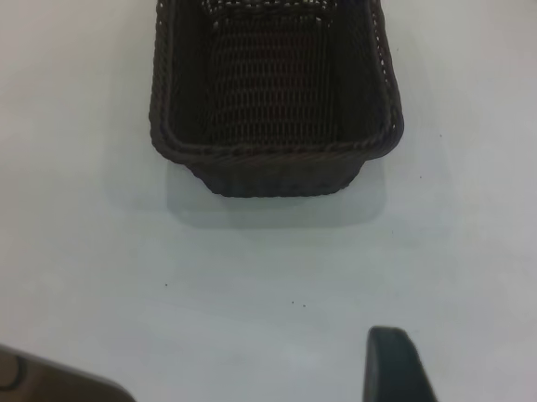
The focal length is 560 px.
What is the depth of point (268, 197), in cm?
51.4
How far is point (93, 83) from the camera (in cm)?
58.5
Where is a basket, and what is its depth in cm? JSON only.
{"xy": [276, 99], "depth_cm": 56.8}
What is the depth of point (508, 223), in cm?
50.3
